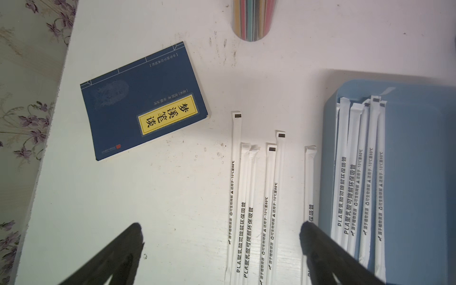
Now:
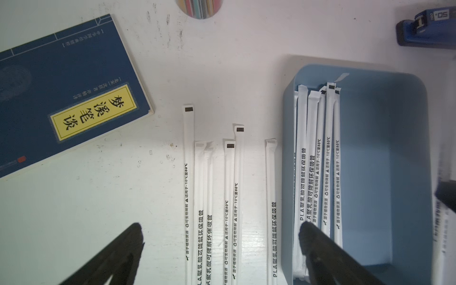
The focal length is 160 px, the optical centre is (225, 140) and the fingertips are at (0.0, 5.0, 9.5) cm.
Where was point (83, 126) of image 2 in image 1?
[159, 125]
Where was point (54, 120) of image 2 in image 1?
[140, 119]
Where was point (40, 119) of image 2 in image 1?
[131, 118]
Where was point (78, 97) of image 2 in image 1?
[157, 103]
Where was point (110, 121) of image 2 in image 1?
[178, 122]
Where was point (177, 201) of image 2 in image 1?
[224, 192]
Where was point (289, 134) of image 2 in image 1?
[329, 142]
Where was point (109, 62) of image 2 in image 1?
[180, 77]
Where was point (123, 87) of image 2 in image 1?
[189, 96]
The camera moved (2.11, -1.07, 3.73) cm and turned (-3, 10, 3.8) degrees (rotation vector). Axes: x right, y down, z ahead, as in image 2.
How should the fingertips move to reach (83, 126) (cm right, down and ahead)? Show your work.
Match in image 1: (159, 125)
Lens distortion: small
Without the rotation = (159, 125) rotated by (3, -10, -3.8) degrees = (122, 120)
Parallax in x = 122 − 83 = 39 px
Pixels from centre = 122 − 225 = -103 px
Depth = (focal length × move right − pixels from centre × move ahead) ÷ parallax = (160 × 2.11 − (-103) × 3.73) ÷ 39 = (337.6 − (-384.19)) ÷ 39 = 721.79 ÷ 39 = 18.5 cm
Right of the camera = (x − centre x) × depth ÷ focal length = (83 − 225) × 18.5 ÷ 160 = -16.4 cm
Down from the camera = (y − centre y) × depth ÷ focal length = (126 − 140) × 18.5 ÷ 160 = -1.6 cm
Offset = (right, down, depth) − fingertips = (-16.4, -1.6, 18.5) − (0.0, 5.0, 9.5) = (-16.4, -6.6, 9.0) cm
If I closed now, would that point be between the fingertips? no
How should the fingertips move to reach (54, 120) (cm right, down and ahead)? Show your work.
Match in image 1: (140, 119)
Lens distortion: small
Without the rotation = (140, 119) rotated by (3, -10, -3.8) degrees = (97, 115)
Parallax in x = 97 − 54 = 43 px
Pixels from centre = 97 − 225 = -128 px
Depth = (focal length × move right − pixels from centre × move ahead) ÷ parallax = (160 × 2.11 − (-128) × 3.73) ÷ 43 = (337.6 − (-477.44)) ÷ 43 = 815.04 ÷ 43 = 19.0 cm
Right of the camera = (x − centre x) × depth ÷ focal length = (54 − 225) × 19.0 ÷ 160 = -20.3 cm
Down from the camera = (y − centre y) × depth ÷ focal length = (120 − 140) × 19.0 ÷ 160 = -2.4 cm
Offset = (right, down, depth) − fingertips = (-20.3, -2.4, 19.0) − (0.0, 5.0, 9.5) = (-20.3, -7.4, 9.5) cm
If I closed now, would that point be between the fingertips? no
